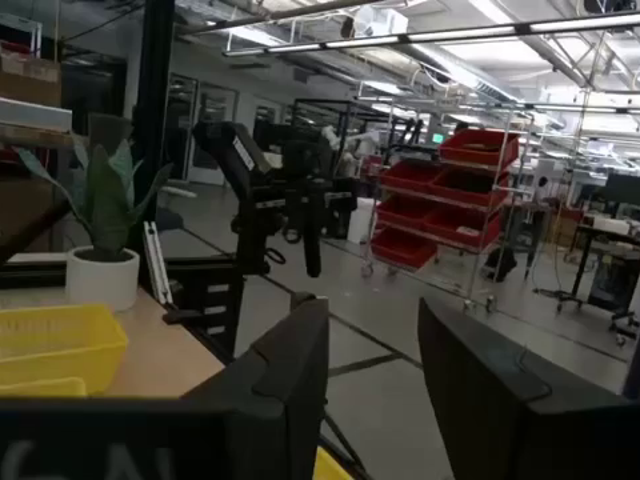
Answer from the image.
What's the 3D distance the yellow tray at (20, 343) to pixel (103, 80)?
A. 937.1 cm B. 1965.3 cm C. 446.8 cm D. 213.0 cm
C

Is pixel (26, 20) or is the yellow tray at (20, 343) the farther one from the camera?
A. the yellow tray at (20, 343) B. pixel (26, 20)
B

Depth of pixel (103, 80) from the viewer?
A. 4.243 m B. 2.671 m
A

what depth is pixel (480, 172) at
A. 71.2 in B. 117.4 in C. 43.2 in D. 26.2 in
B

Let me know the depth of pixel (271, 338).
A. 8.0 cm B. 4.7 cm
A

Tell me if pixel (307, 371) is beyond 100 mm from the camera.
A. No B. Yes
A

